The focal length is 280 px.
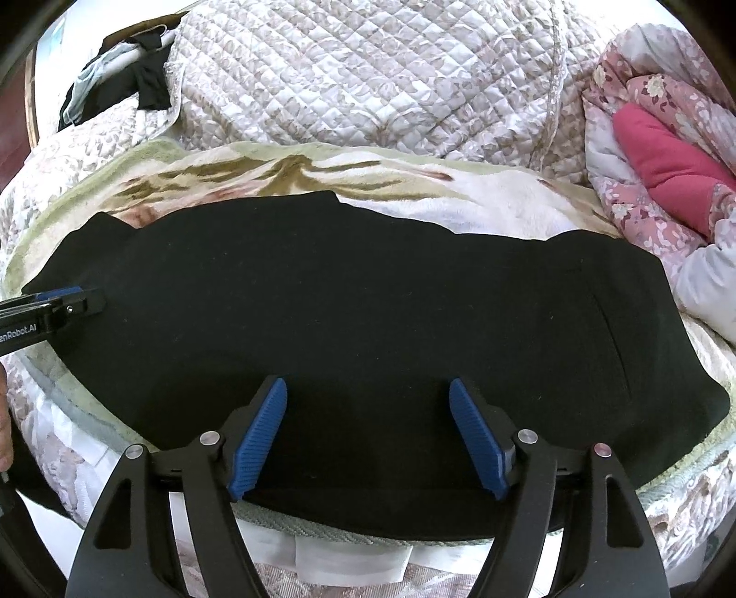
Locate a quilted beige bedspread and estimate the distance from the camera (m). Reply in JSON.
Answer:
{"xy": [368, 83], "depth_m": 0.377}

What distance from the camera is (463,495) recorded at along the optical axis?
0.08 meters

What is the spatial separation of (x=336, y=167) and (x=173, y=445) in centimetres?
35.0

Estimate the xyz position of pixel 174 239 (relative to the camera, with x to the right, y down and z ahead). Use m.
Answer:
(-0.158, -0.056, 0.189)

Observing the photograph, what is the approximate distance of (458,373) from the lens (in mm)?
118

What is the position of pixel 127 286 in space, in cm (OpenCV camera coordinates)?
(-17.6, -1.6, 15.3)

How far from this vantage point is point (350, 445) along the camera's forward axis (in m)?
0.10

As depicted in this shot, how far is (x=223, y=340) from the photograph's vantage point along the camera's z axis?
12.9 centimetres

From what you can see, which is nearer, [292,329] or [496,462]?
[496,462]

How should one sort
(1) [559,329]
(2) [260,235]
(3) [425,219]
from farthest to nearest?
(3) [425,219] → (2) [260,235] → (1) [559,329]

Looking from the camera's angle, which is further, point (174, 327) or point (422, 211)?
point (422, 211)

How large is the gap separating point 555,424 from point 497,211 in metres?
0.23

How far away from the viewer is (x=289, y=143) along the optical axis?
17.93 inches

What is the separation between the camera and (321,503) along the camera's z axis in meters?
0.08

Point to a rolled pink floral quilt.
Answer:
[667, 161]

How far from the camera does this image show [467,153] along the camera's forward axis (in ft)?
1.36

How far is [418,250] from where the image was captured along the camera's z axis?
180 mm

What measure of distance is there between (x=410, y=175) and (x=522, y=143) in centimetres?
27.9

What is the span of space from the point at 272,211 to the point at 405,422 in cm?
19.0
